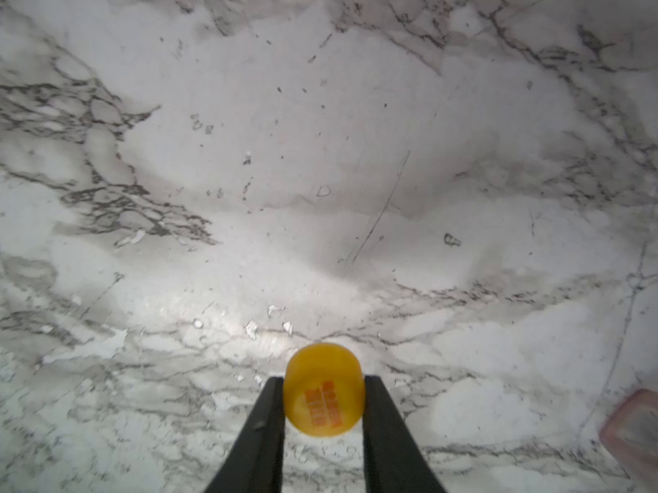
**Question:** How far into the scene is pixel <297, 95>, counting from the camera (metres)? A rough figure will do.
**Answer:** Around 0.12 metres

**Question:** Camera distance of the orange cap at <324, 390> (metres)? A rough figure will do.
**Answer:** Around 0.09 metres

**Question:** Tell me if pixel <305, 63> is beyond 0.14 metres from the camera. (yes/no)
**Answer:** No

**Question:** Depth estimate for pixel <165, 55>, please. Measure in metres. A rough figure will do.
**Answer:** Around 0.11 metres

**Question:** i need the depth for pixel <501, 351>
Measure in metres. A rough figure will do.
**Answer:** Around 0.15 metres

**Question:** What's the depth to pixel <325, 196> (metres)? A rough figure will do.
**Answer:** Around 0.13 metres

